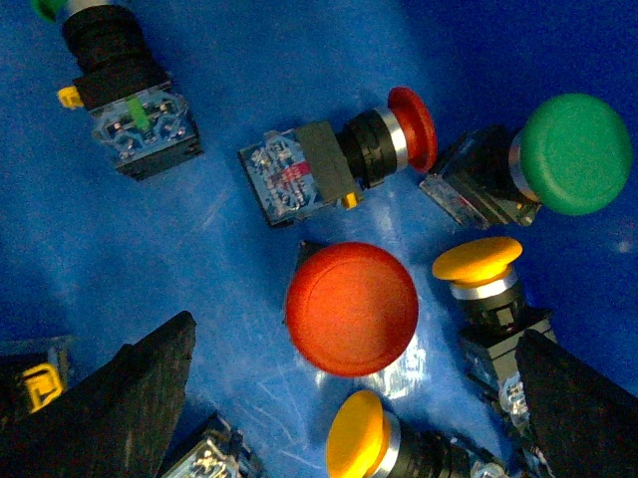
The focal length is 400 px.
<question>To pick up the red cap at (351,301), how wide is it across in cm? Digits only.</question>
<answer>3.7</answer>
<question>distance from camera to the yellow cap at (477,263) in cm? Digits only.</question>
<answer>16.2</answer>
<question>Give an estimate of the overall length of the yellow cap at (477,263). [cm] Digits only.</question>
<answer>3.7</answer>
